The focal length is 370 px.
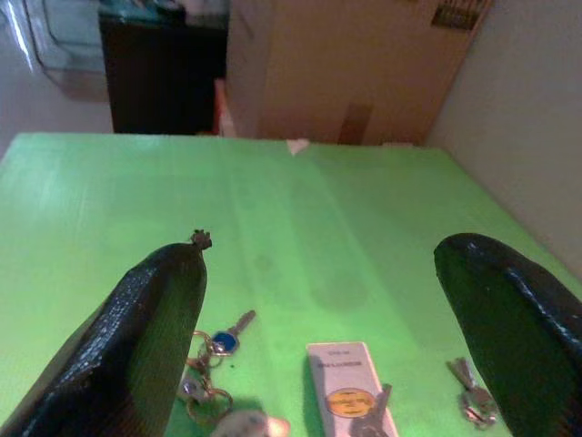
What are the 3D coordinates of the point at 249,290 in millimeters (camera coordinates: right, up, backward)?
(-39, -63, -322)

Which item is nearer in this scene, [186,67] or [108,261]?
[108,261]

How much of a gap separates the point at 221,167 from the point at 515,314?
0.419m

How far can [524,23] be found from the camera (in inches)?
19.73

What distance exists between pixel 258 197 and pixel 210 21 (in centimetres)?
63.5

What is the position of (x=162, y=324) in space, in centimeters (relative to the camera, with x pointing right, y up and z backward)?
(-2.5, -2.0, -7.0)

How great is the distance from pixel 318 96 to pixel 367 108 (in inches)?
3.52

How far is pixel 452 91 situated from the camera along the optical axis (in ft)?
2.030

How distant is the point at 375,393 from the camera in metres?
0.269

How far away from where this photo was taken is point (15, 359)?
0.240 metres

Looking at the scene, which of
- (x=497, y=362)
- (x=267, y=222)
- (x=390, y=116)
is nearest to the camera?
(x=497, y=362)

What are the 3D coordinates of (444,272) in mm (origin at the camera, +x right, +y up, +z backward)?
(40, -15, -99)

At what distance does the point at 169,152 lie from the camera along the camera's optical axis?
1.519 ft

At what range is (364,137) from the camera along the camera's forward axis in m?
0.632

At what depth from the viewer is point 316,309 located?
32.1 centimetres

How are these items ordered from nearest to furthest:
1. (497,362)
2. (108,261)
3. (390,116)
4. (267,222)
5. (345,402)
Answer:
(497,362) → (345,402) → (108,261) → (267,222) → (390,116)

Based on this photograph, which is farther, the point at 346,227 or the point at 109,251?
the point at 346,227

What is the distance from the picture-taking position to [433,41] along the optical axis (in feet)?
1.781

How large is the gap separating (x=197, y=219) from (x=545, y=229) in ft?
1.442

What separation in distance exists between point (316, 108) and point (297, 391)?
426mm

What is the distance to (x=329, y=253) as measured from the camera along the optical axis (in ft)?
1.251

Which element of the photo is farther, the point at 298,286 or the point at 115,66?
the point at 115,66

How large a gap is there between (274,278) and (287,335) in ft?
0.200
